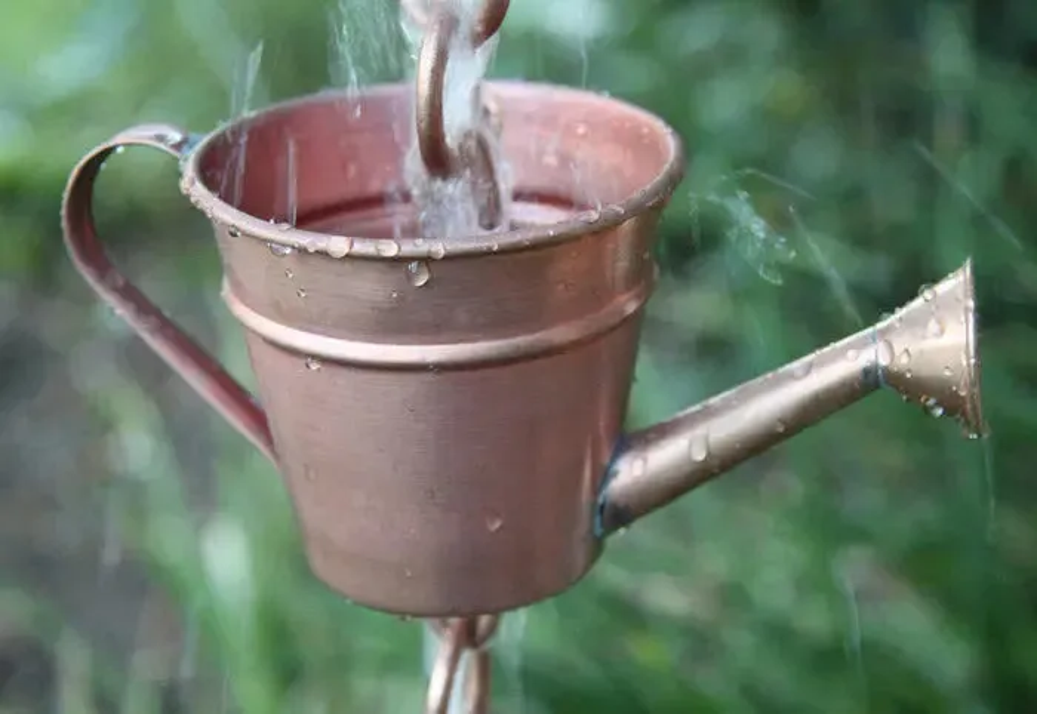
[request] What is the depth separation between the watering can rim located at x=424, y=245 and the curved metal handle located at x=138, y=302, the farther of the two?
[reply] 7.0cm
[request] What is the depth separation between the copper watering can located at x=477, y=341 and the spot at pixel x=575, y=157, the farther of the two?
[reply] 5.5cm
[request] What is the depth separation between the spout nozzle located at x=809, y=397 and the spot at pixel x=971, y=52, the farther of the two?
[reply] 23.8cm
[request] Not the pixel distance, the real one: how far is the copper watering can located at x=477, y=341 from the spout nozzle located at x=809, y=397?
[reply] 6.7cm
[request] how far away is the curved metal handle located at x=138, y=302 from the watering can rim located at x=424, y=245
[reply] 9.5cm
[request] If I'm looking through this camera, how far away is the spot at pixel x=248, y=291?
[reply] 35.9cm
